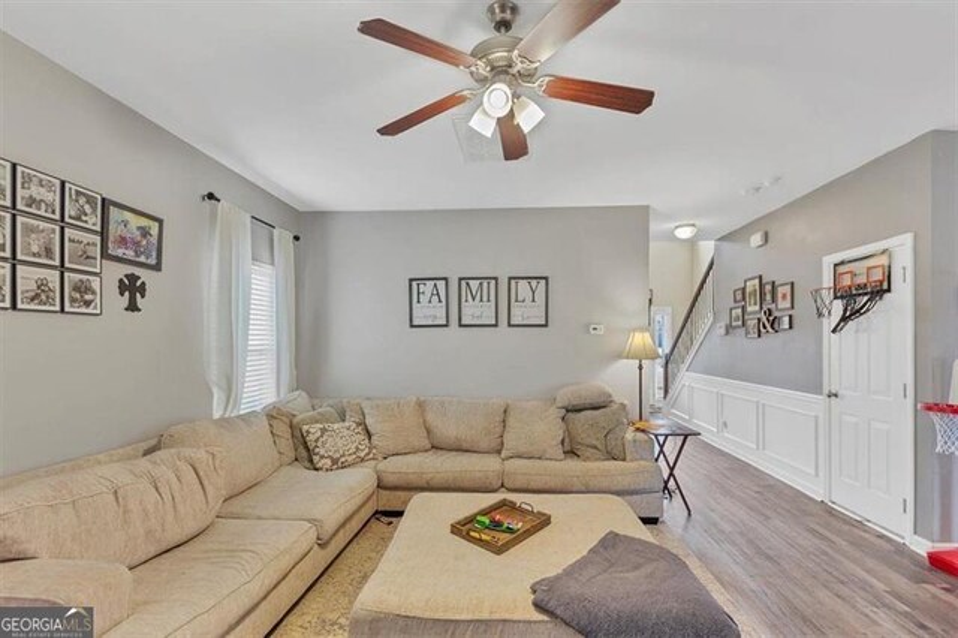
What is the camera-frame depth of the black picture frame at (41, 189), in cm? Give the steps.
Edge pixels: (16, 164), (60, 220)
True size across the line of sight ~ 31.4 cm
Size in the image = sqrt((60 - 16)**2 + (220 - 164)**2) = 71 px
Focal length ~ 440 px
Distance = focal length * true size / size in the image = 440 * 31.4 / 71 = 194.6 cm
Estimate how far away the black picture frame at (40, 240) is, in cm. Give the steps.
Edge pixels: (37, 219), (37, 264)
True size across the line of sight ~ 20.0 cm
Size in the image = 264 - 219 = 45 px
Distance = focal length * true size / size in the image = 440 * 20.0 / 45 = 195.6 cm
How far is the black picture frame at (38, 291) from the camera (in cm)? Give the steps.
Edge pixels: (38, 267), (38, 311)
True size across the line of sight ~ 20.0 cm
Size in the image = 311 - 267 = 44 px
Distance = focal length * true size / size in the image = 440 * 20.0 / 44 = 200.0 cm
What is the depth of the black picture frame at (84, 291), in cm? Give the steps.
Edge pixels: (82, 273), (82, 314)
True size across the line of sight ~ 20.2 cm
Size in the image = 314 - 273 = 41 px
Distance = focal length * true size / size in the image = 440 * 20.2 / 41 = 216.8 cm
